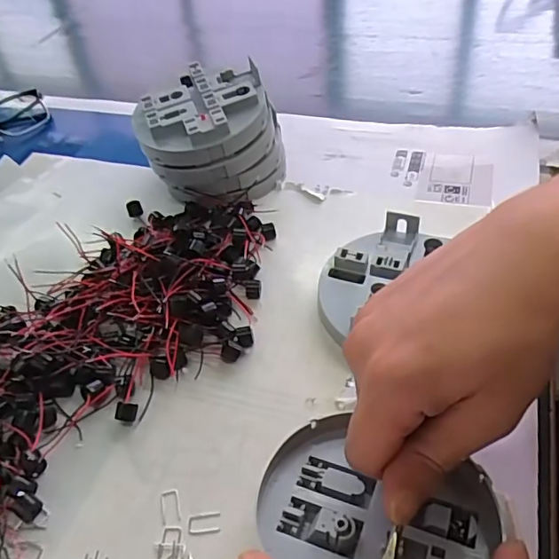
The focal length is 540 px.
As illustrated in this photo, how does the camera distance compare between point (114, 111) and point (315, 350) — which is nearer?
point (315, 350)

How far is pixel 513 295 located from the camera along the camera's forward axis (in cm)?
20.6

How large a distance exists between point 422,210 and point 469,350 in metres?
0.224

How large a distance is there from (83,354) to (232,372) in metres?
0.091

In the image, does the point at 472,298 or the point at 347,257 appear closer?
the point at 472,298

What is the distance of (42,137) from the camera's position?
1.809ft

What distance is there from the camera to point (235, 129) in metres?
0.387

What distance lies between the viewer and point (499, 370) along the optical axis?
0.204 m

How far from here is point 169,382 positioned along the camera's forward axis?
0.323 metres

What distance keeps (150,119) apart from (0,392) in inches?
8.37

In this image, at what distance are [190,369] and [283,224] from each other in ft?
0.439

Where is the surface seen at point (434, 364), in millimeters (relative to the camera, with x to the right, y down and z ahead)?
(59, 32, 204)

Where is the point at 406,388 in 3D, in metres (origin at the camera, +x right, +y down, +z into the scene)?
(0.048, 0.041, 0.205)

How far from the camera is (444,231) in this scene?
41.0 centimetres

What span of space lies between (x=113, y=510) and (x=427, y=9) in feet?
2.157

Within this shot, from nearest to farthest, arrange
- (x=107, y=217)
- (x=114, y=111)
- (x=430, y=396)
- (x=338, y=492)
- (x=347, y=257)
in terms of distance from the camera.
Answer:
(x=430, y=396) < (x=338, y=492) < (x=347, y=257) < (x=107, y=217) < (x=114, y=111)

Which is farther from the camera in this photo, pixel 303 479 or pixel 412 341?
pixel 303 479

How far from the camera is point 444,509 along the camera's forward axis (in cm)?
24.3

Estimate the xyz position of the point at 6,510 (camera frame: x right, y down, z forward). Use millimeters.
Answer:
(-139, 118, 274)

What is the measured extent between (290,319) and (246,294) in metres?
0.036

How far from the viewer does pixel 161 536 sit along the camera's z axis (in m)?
0.264

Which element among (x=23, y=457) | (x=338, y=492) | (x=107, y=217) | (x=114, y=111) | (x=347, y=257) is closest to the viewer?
(x=338, y=492)

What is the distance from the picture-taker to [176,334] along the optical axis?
0.329 meters
